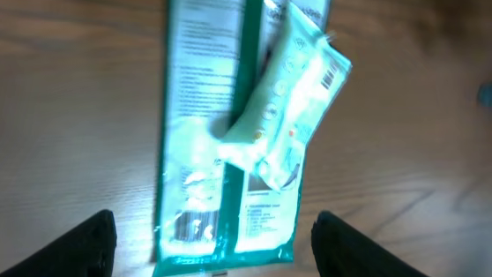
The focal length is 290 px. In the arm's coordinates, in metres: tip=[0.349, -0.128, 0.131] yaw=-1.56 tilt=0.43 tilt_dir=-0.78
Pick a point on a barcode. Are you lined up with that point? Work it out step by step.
Barcode: at (197, 222)
Where the gripper would land: (154, 138)
Offset right in the image ≈ 0.033 m
Offset up in the image ≈ -0.072 m
Image right, in the arm's axes = (cos(yaw), sin(yaw)) = (cos(-1.56), sin(-1.56)) = (0.011, -1.000)
Image up, in the arm's axes = (-sin(yaw), cos(yaw)) = (1.000, 0.011)
Move = offset right * image right + offset up * image up = 0.033 * (0.011, -1.000) + (-0.072) * (1.000, 0.011) = (-0.072, -0.034) m
Goal = tip + move = (0.349, -0.128) + (-0.072, -0.034) = (0.277, -0.162) m
Length of the move = sqrt((-0.072)^2 + (-0.034)^2) = 0.080 m
Lined up (within 0.02 m)? 0.080 >= 0.02, so no
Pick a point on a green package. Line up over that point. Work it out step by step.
Green package: at (224, 213)
Where the gripper would land: (154, 138)
Offset right in the image ≈ 0.057 m
Offset up in the image ≈ -0.066 m
Image right, in the arm's axes = (cos(yaw), sin(yaw)) = (cos(-1.56), sin(-1.56)) = (0.011, -1.000)
Image up, in the arm's axes = (-sin(yaw), cos(yaw)) = (1.000, 0.011)
Move = offset right * image right + offset up * image up = 0.057 * (0.011, -1.000) + (-0.066) * (1.000, 0.011) = (-0.065, -0.058) m
Goal = tip + move = (0.349, -0.128) + (-0.065, -0.058) = (0.284, -0.186) m
Length of the move = sqrt((-0.065)^2 + (-0.058)^2) = 0.087 m
Already lined up (within 0.02 m)? 0.087 >= 0.02, so no
